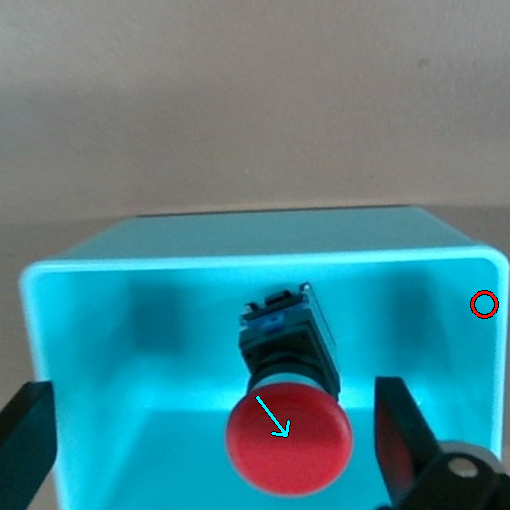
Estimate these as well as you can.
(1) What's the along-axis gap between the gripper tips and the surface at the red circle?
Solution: Looks like 0.006 m.
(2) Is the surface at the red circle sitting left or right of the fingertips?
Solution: Right for the surface at the red circle.
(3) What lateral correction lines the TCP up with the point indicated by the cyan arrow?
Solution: 0.020 m right.
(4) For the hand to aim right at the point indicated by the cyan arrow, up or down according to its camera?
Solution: Move the hand down.
